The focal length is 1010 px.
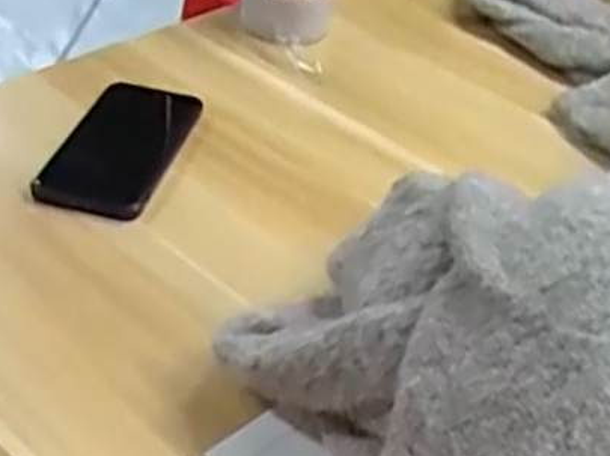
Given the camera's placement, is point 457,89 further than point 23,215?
Yes

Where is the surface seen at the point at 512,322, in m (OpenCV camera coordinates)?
(0.092, 0.042, 0.444)

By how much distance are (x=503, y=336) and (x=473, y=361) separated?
0.69 inches

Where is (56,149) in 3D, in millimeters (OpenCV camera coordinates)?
(-174, -55, 706)

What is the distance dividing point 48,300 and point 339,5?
0.42 metres

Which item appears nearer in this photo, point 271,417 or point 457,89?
point 271,417

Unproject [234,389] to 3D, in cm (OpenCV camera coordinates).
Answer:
(-3.8, 8.7, 54.8)

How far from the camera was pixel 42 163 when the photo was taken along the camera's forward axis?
2.279ft

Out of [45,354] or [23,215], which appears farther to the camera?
[23,215]

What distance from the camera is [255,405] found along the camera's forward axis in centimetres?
54.8

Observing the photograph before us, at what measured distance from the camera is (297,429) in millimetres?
544

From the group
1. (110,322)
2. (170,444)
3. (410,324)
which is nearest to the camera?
(410,324)

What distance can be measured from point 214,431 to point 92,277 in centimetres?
14.4

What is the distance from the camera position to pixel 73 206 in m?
0.67

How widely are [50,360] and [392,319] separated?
0.21 metres

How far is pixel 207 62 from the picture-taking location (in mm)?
794

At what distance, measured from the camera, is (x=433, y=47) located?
960 millimetres

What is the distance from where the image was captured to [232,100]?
78.7 centimetres

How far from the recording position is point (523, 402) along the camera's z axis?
42.1 cm

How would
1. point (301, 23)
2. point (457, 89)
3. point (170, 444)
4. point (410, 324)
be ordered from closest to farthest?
point (410, 324), point (170, 444), point (301, 23), point (457, 89)

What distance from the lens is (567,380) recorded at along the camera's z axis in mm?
414

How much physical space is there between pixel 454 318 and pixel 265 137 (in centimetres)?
35.1

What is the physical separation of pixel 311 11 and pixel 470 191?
0.39 meters
